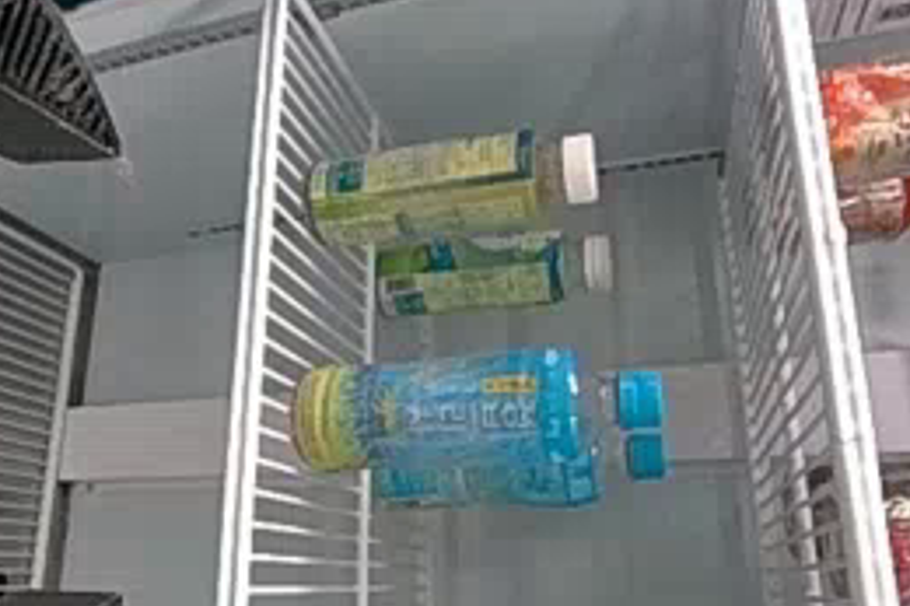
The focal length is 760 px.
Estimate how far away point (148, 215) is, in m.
0.82
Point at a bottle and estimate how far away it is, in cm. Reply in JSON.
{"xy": [467, 187], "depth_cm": 45.2}
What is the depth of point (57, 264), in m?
0.90
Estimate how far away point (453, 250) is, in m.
0.58
